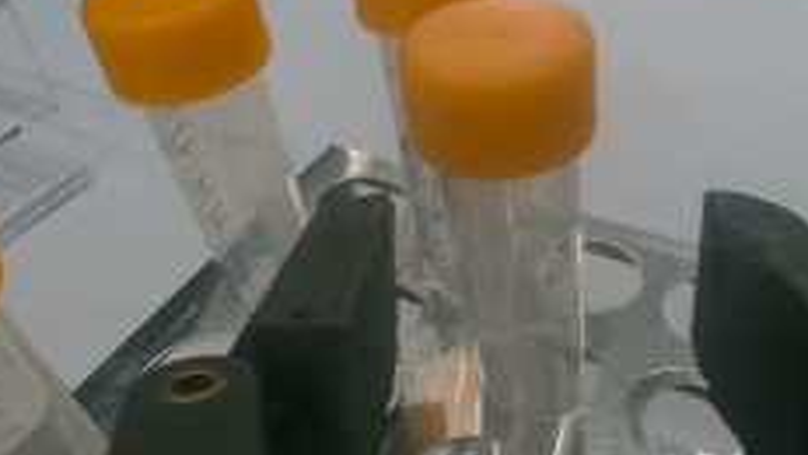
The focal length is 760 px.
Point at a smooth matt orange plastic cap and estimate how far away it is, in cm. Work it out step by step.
Location: (501, 50)
Opposite edges: (404, 87), (592, 87)
Size in the image = 592 - 404 = 188 px
Real size ~ 1.9 cm
Distance from the camera = focal length * real size / size in the image = 760 * 1.9 / 188 = 7.7 cm
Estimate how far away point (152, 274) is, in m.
0.239
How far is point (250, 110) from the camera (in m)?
0.101
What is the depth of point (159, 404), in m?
0.066
